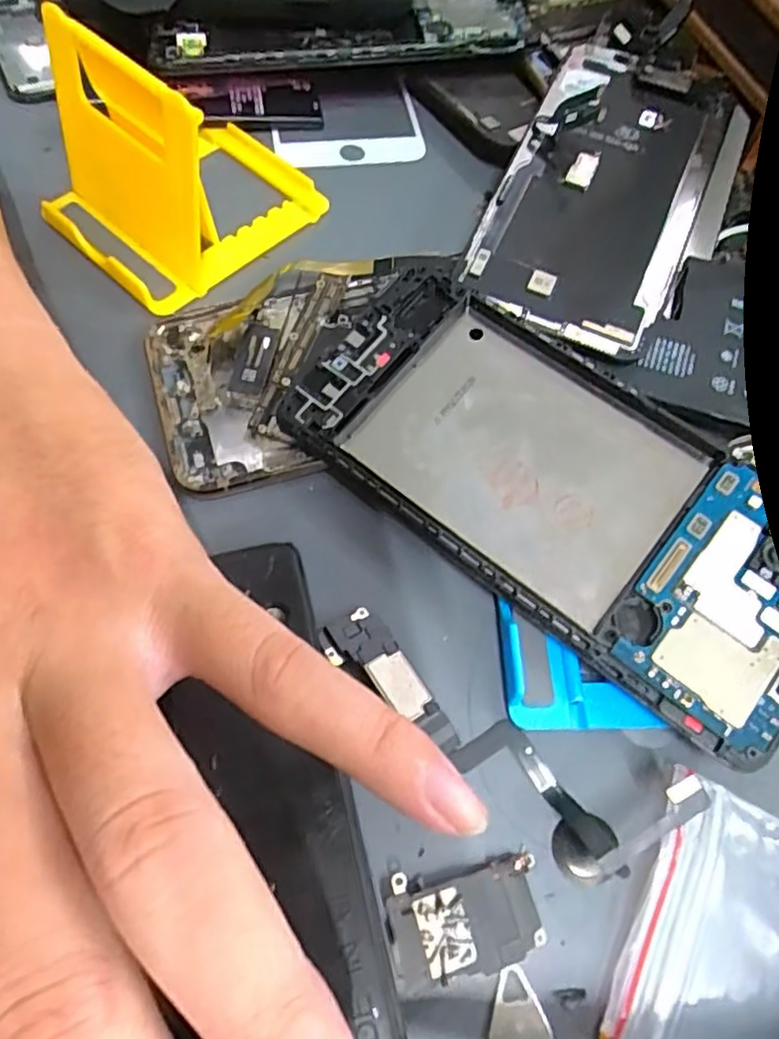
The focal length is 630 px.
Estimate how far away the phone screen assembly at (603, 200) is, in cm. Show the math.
Edges: (686, 74), (551, 335)
True span: about 10.2 cm
Span in pixels = sqrt((686 - 551)^2 + (335 - 74)^2) = 294 px
Depth = focal length * true span / span in pixels = 630 * 10.2 / 294 = 21.9 cm
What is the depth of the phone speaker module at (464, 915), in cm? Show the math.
Edges: (389, 941), (539, 916)
True span: about 3.5 cm
Span in pixels = sqrt((539 - 389)^2 + (941 - 916)^2) = 152 px
Depth = focal length * true span / span in pixels = 630 * 3.5 / 152 = 14.5 cm
